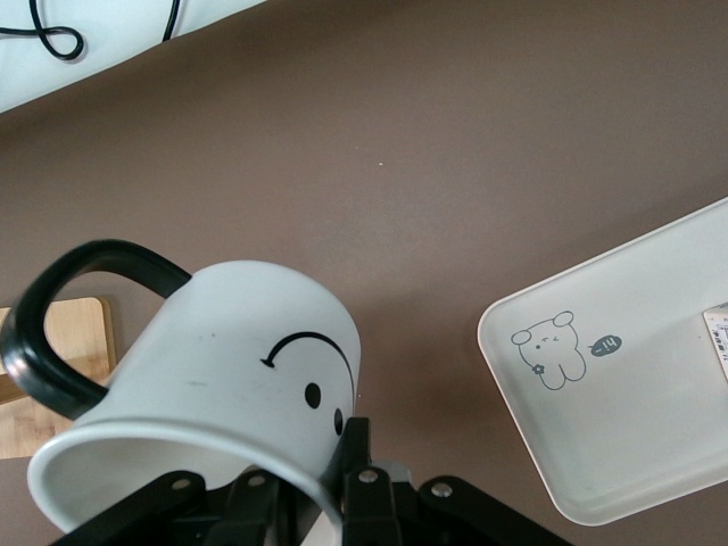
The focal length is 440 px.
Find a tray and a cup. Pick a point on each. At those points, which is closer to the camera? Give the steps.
Tray: at (636, 410), depth ≈ 39.1 cm
Cup: at (228, 354), depth ≈ 13.0 cm
Comparison: 13.0 < 39.1
Closer: cup
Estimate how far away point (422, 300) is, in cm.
41.8
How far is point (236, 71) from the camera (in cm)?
44.3
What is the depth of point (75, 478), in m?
0.136
